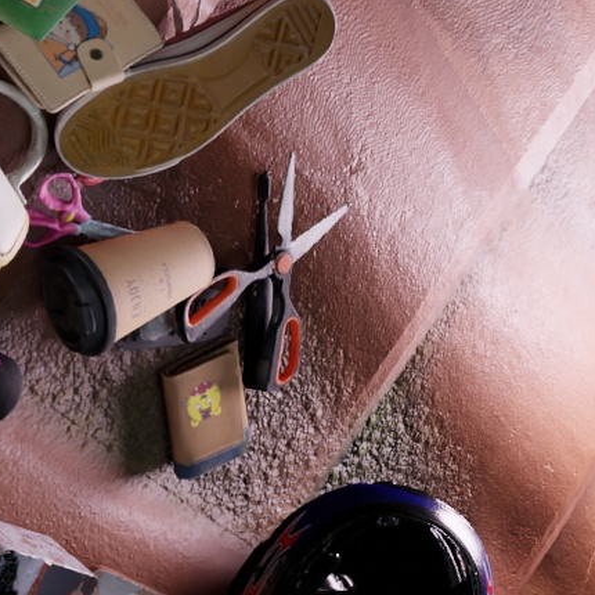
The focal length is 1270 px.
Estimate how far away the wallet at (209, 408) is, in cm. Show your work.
Edge pixels: (198, 349), (215, 468)
True span across the view ≈ 11.3 cm
Span in the image = √((215 - 198)² + (468 - 349)²) = 120 px
Depth = focal length × true span / span in the image = 1270 × 11.3 / 120 = 119.6 cm
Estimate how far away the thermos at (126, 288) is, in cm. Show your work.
Edge pixels: (44, 306), (215, 271)
True span across the view ≈ 14.2 cm
Span in the image = √((215 - 44)² + (306 - 271)²) = 175 px
Depth = focal length × true span / span in the image = 1270 × 14.2 / 175 = 103.1 cm
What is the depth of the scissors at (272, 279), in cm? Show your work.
Edge pixels: (295, 168), (177, 327)
True span across the view ≈ 18.0 cm
Span in the image = √((295 - 177)² + (327 - 168)²) = 198 px
Depth = focal length × true span / span in the image = 1270 × 18.0 / 198 = 115.5 cm
